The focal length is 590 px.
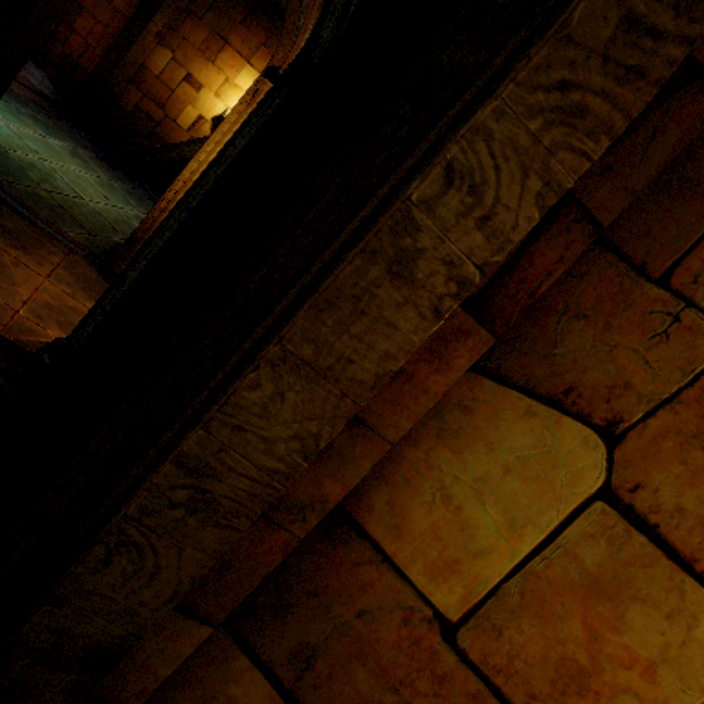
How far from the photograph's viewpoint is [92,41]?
14882 mm

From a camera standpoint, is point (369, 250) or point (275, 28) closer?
point (369, 250)

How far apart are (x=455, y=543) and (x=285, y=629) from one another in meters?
0.67

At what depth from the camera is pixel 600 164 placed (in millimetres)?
1740

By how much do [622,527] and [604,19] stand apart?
1434mm

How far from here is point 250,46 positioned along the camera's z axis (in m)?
15.2

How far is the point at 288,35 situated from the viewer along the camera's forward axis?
7.83 metres

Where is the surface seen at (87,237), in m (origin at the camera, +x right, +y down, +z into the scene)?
(-4.20, -1.82, 8.81)

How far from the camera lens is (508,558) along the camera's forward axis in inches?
77.1

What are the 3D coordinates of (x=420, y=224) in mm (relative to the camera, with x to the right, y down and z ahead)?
(187, -360, 1626)

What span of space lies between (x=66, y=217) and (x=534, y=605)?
9054 millimetres

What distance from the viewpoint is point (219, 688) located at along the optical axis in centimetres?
218

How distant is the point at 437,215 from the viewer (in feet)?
5.33

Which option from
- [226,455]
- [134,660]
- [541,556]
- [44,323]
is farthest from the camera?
[44,323]

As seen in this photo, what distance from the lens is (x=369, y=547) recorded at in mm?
2045

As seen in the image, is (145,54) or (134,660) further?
(145,54)

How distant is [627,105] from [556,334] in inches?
26.9

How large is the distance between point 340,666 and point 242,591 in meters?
0.40

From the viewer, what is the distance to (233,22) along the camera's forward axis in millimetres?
14904

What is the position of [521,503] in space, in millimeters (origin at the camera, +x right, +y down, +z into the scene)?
(518, 459, 1941)

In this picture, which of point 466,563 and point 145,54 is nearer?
point 466,563

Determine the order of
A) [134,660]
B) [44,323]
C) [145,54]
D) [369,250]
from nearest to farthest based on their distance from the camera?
[369,250] → [134,660] → [44,323] → [145,54]

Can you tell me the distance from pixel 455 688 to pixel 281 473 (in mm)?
879
